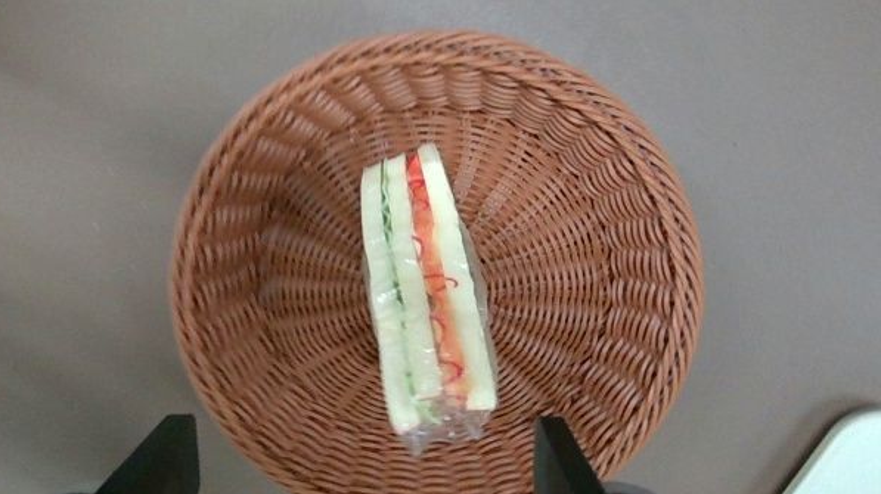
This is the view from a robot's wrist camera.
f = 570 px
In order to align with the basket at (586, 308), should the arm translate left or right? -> The side of the gripper that the basket at (586, 308) is on is the right.
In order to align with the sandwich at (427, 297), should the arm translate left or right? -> The side of the gripper that the sandwich at (427, 297) is on is the right.
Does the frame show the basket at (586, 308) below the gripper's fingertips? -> No.
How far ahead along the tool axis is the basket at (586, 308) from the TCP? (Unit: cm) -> The axial distance from the jaws to the basket at (586, 308) is 19.0 cm.
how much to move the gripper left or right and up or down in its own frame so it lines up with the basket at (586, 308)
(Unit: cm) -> The in-plane displacement from the gripper axis to the basket at (586, 308) amounts to 12.1 cm right and 2.1 cm down.
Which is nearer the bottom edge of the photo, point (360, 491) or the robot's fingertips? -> Point (360, 491) is closer to the bottom edge than the robot's fingertips.
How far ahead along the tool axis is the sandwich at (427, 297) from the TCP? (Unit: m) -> The forward distance from the fingertips along the gripper's axis to the sandwich at (427, 297) is 0.109 m.
